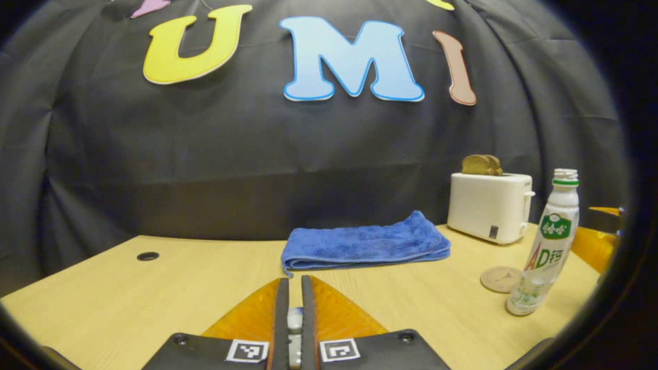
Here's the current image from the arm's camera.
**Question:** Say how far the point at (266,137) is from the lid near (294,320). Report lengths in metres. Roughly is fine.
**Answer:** 0.47

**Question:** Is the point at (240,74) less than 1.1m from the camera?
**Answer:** yes

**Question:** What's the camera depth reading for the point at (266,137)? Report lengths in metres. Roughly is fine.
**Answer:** 0.49

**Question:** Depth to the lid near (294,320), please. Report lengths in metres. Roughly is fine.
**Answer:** 0.09

